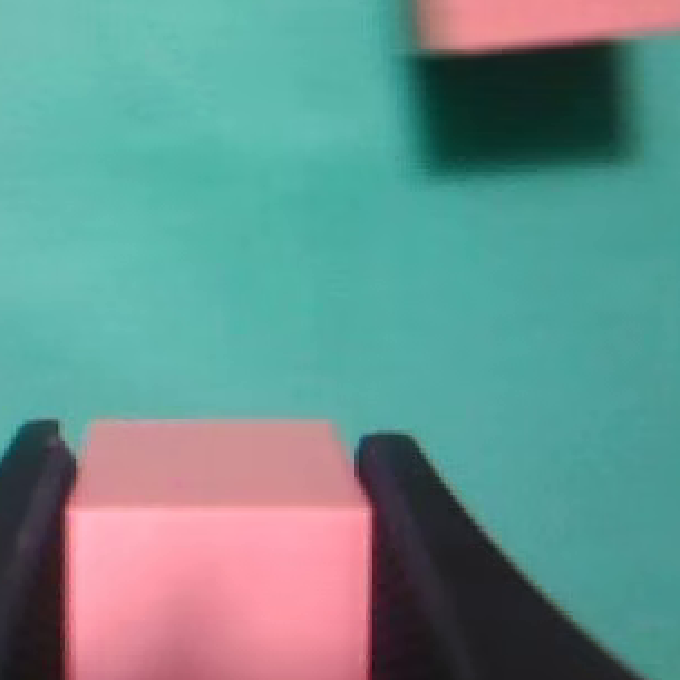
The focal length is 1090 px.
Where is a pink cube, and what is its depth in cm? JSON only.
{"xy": [217, 585], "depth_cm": 10.7}
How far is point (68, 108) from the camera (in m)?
0.16
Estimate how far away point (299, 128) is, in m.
0.16
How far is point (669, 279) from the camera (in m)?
0.16
